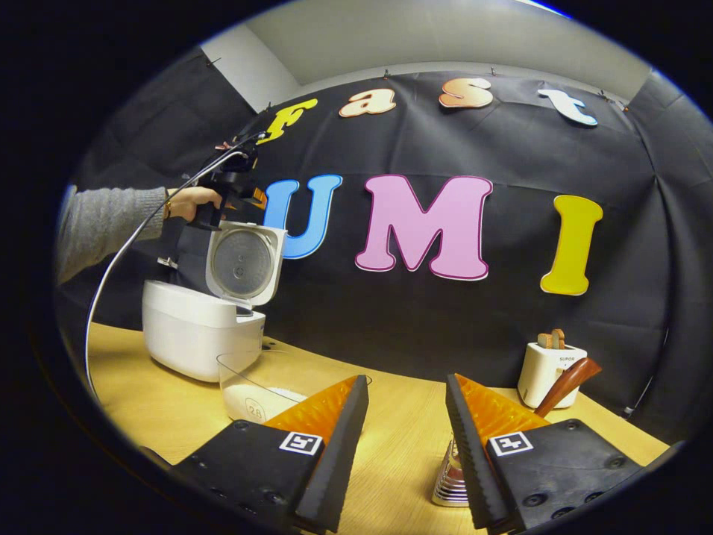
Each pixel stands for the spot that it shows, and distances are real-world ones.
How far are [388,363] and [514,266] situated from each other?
0.468m

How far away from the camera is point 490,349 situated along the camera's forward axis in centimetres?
52.6

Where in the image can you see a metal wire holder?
(448, 482)

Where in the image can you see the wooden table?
(140, 386)

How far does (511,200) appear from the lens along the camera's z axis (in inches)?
19.38

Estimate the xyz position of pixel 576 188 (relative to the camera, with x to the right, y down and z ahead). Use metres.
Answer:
(0.567, -0.256, 0.403)

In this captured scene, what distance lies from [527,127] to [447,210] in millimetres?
440

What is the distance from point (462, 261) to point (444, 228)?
0.347ft

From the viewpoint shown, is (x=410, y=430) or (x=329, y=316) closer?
(x=410, y=430)

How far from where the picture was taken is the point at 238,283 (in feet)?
2.020

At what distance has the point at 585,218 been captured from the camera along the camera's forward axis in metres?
0.392

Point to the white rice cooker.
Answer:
(198, 338)

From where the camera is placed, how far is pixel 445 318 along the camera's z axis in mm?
577

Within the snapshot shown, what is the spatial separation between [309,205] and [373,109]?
490mm

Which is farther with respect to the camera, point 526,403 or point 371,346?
point 371,346

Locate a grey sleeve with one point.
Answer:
(103, 226)

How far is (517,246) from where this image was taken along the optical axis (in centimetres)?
49.0

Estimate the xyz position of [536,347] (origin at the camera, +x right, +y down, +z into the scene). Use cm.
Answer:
(40.8, 21.4, 40.9)

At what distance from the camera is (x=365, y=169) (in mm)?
672

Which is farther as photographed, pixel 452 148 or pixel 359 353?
pixel 359 353

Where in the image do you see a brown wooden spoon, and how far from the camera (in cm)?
(564, 382), 13.0 cm

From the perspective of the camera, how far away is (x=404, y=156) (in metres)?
0.630
